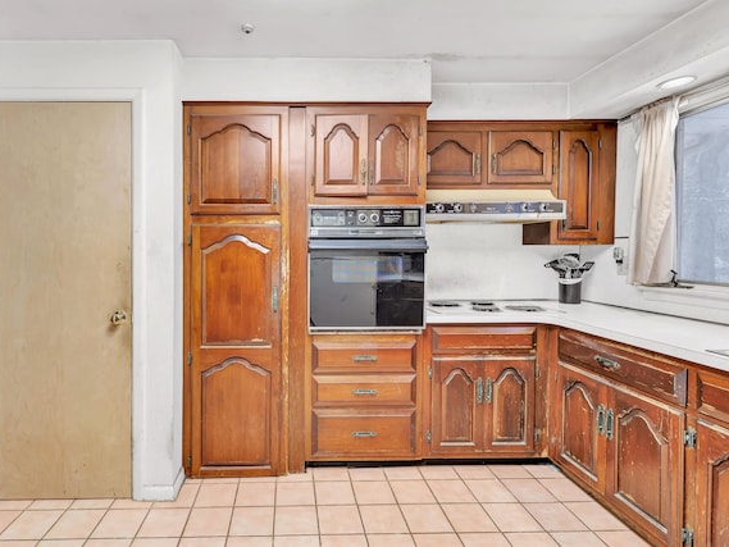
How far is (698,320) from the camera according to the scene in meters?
2.69

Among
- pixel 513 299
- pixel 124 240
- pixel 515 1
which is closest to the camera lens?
pixel 515 1

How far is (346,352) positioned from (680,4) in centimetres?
232

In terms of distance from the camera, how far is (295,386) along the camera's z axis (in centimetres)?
300

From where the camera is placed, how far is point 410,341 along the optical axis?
302 cm

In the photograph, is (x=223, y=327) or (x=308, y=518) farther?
(x=223, y=327)

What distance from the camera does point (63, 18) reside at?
244 cm

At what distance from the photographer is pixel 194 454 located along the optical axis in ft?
9.69

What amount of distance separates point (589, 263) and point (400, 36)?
6.57ft

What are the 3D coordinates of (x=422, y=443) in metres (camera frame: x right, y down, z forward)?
(0.34, 0.99, 3.04)

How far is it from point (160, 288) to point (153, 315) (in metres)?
0.14

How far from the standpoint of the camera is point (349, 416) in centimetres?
301

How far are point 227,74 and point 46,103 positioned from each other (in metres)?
0.90

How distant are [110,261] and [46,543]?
51.0 inches

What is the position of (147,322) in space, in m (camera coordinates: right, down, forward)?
(-1.11, 0.25, 2.73)

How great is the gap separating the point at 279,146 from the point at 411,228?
2.86ft

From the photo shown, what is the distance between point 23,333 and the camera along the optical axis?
271 centimetres

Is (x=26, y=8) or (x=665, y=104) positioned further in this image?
(x=665, y=104)

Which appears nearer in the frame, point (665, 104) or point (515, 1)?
point (515, 1)

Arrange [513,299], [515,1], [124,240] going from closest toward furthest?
[515,1]
[124,240]
[513,299]

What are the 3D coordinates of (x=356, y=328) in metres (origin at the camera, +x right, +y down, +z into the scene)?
(-0.04, 0.31, 2.98)

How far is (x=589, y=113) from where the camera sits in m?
3.21

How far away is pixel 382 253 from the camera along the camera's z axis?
293 centimetres
